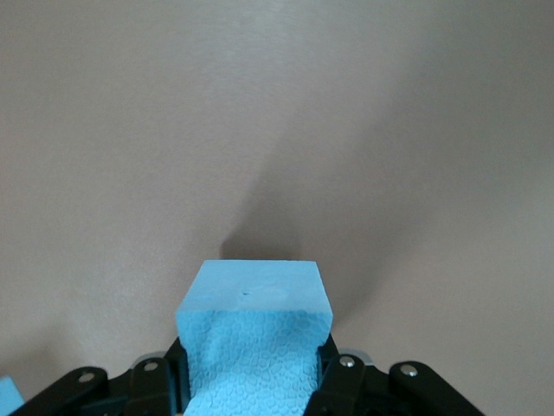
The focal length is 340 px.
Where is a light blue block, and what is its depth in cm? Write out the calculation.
Pixel: (254, 318)
Edge pixels: (180, 338), (326, 338)
Span in the image = 326 - 180 = 146 px
Real span ≈ 5.5 cm
Distance from the camera = focal length · real span / span in the image = 340 · 5.5 / 146 = 12.8 cm
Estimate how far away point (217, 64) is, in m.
0.173
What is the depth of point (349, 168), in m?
0.182
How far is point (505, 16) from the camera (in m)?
0.169
